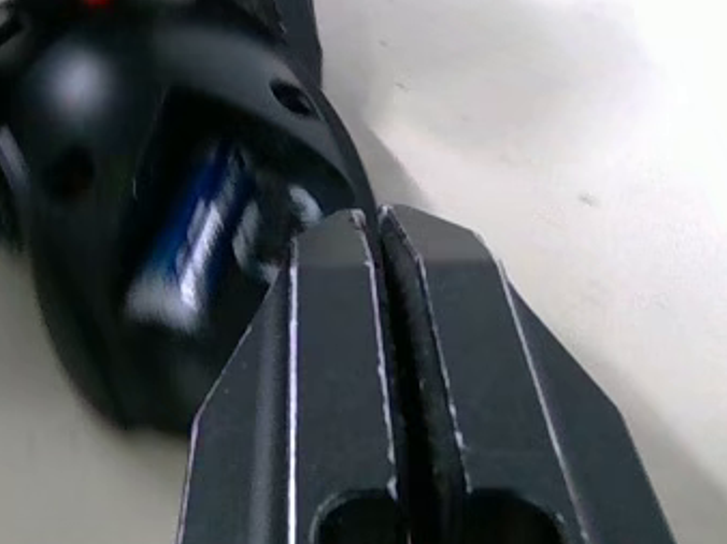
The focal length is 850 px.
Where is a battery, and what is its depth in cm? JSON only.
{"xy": [173, 287], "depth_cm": 13.4}
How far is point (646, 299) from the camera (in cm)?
16.5
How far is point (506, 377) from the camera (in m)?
0.066
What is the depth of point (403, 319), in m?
0.076
